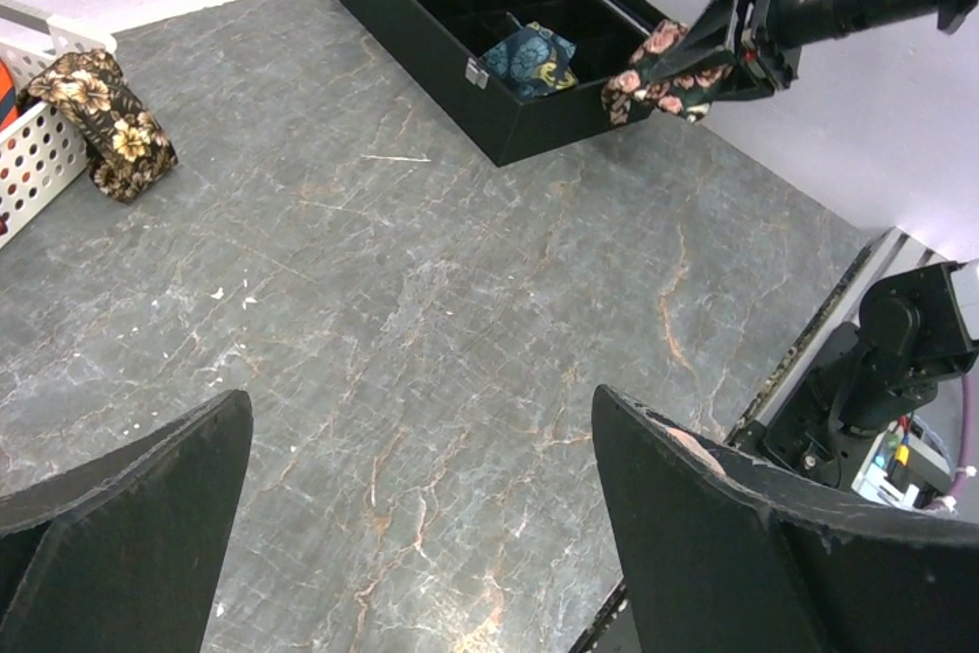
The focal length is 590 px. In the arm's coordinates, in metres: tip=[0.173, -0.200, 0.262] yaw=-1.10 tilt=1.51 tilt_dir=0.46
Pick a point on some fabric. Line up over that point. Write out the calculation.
Fabric: pixel (78, 85)
Where the gripper would land: (354, 603)
Offset right in the image ≈ -0.231 m
Offset up in the image ≈ 0.323 m
Image right, in the arm's axes = (cos(yaw), sin(yaw)) = (cos(-1.10), sin(-1.10)) = (0.454, -0.891)
Image up, in the arm's axes = (-sin(yaw), cos(yaw)) = (0.891, 0.454)
Move = offset right · image right + offset up · image up = -0.231 · (0.454, -0.891) + 0.323 · (0.891, 0.454) = (0.183, 0.352) m
New position = tip + move = (0.173, -0.200) + (0.183, 0.352) = (0.356, 0.152) m
Length of the move = √(0.183² + 0.352²) = 0.397 m
Lined up before the move (within 0.02 m)? 0.397 ≥ 0.02, so no
